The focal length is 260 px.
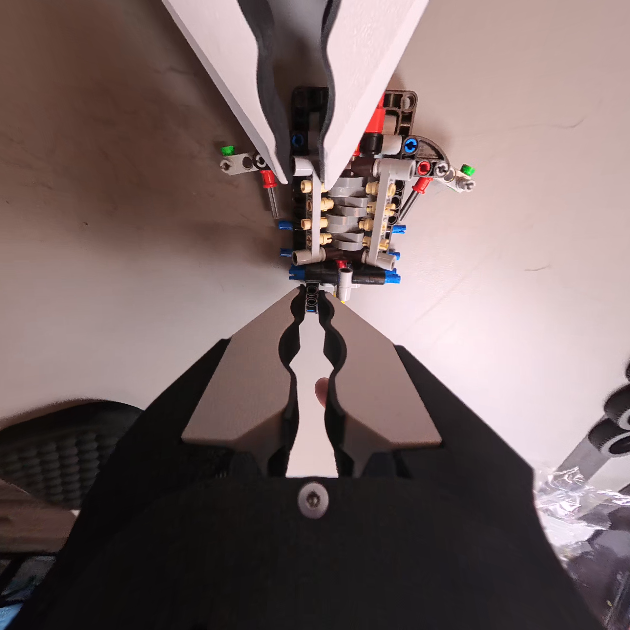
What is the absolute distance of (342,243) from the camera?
132 mm

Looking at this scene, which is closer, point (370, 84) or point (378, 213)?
point (370, 84)

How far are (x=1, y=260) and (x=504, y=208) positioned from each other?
0.306m

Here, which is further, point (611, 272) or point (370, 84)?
point (611, 272)

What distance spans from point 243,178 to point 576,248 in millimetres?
204

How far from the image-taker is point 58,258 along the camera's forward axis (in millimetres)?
165

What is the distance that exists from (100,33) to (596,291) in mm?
309

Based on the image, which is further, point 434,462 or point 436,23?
point 436,23

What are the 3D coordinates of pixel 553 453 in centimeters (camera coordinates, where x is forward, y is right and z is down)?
(27.5, 24.9, 14.5)

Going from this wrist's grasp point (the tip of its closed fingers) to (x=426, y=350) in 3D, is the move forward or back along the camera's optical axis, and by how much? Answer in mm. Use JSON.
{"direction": "forward", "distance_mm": 52}

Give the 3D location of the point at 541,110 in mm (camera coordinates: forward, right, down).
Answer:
(128, 110, -99)

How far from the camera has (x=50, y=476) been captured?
0.255 metres

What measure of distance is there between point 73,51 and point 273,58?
0.288 ft

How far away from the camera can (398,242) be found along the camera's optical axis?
162 millimetres

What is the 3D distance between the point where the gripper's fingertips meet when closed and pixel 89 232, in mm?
139

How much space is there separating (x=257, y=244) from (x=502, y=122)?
14.2cm

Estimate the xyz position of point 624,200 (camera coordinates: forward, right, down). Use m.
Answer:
(0.149, 0.175, -0.064)

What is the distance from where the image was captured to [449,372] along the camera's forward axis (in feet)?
0.710

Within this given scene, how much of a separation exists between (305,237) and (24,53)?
0.479 feet

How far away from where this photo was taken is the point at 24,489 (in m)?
0.266

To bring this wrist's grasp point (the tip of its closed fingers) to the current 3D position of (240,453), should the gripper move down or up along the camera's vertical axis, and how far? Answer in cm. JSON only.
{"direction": "down", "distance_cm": 4.6}

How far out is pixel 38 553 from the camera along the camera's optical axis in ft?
7.315

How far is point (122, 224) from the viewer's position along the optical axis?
15.5cm

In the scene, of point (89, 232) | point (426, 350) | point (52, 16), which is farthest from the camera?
point (426, 350)

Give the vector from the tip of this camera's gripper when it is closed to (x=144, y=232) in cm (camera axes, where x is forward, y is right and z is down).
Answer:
(0.5, -10.2, -3.5)

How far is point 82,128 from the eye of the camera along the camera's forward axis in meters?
0.131

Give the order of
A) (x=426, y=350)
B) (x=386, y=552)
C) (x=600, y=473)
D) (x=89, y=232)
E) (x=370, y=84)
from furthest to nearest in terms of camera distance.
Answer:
(x=600, y=473)
(x=426, y=350)
(x=89, y=232)
(x=370, y=84)
(x=386, y=552)
